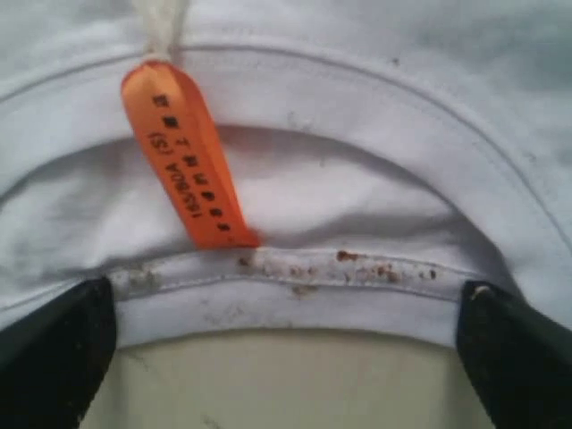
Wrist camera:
closer to camera: the surface at (392,407) or the surface at (487,323)? the surface at (487,323)
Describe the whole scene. A close-up shows white fabric with curved, stitched bands, and an orange tag with dark printing hangs across it. Brown spots mark the lower band. Two dark gripper fingers reach in from the lower left and lower right, with a plain beige area between them.
Where along the depth axis is the surface at (569,379), counting from the camera? 7.8 centimetres
Give me the depth of the surface at (436,189). 10.9 centimetres
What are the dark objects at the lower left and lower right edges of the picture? They are the fingers of the gripper.
Which one's further back, the orange neck tag near (189,171) or the collar near (357,305)? the collar
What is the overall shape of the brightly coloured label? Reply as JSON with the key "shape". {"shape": "long narrow strip"}
